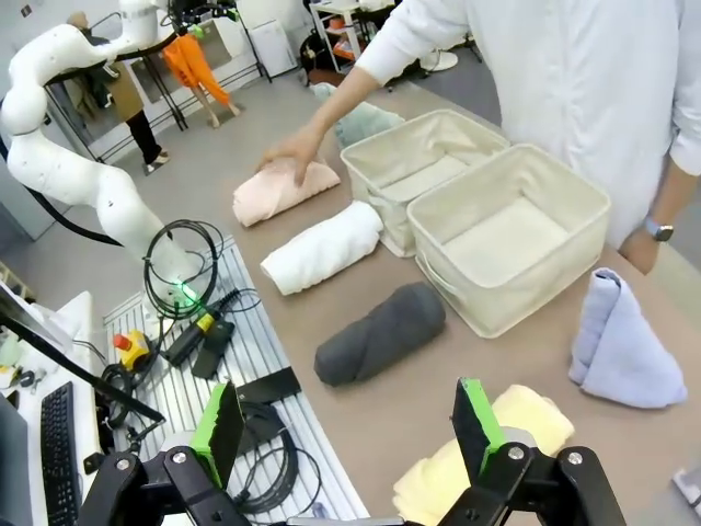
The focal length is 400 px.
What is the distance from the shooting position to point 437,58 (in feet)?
10.047

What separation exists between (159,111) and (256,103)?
3.869ft

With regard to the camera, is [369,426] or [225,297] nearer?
[369,426]

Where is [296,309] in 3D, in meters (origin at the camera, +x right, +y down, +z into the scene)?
(-0.102, 0.070, 0.732)

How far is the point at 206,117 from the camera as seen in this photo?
376.5 cm

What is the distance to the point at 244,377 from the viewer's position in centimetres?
84.0

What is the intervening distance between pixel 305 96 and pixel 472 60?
156.5 centimetres

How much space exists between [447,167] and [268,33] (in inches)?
141.07

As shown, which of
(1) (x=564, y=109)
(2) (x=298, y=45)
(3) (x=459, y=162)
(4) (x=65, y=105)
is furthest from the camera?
(2) (x=298, y=45)

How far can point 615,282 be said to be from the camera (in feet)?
1.283

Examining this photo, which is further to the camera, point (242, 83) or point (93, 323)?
point (242, 83)

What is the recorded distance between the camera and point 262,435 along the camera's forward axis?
28.71 inches

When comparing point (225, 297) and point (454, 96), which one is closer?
point (225, 297)

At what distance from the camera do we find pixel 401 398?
1.885ft

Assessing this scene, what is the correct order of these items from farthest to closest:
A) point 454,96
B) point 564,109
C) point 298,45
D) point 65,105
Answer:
point 298,45, point 65,105, point 454,96, point 564,109

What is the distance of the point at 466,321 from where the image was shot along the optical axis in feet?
2.038

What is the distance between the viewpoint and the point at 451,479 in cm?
41.6

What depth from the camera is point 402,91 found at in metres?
2.956

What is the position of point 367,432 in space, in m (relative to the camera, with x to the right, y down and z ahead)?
(0.025, 0.236, 0.554)

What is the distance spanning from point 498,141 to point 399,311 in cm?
41.5

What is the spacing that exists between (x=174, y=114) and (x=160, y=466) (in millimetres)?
4400

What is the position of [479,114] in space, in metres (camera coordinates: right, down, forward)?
(0.893, -1.097, 2.519)

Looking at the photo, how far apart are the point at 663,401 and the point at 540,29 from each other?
1.910 feet
